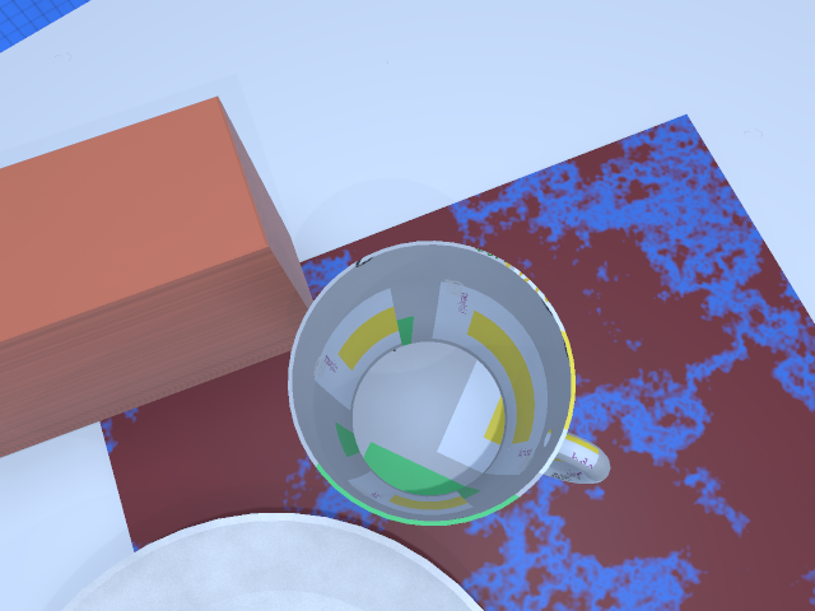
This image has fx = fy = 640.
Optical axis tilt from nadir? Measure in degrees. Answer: 16°
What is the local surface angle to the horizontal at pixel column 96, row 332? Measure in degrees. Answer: 90°
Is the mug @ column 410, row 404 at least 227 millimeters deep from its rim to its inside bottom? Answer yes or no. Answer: no
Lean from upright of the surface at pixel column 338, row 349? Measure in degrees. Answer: 3°
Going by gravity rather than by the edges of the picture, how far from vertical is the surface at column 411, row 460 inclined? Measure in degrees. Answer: 90°
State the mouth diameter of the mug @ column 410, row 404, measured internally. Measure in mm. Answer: 91 millimeters
